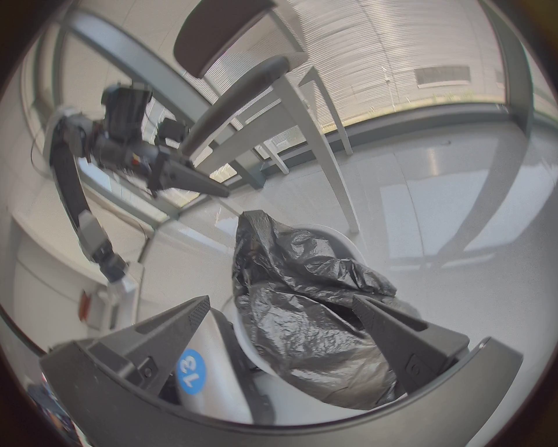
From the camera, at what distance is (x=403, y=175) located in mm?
391

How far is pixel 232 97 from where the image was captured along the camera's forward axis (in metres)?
0.153

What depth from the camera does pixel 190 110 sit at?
496 millimetres

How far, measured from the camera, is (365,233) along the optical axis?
39.3 cm

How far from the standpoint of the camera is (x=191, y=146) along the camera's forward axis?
24.4 cm

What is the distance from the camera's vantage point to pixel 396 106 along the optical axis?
424 millimetres

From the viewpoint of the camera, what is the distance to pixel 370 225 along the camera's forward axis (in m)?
0.393

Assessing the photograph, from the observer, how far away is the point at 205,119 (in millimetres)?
191

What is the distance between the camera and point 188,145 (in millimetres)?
246
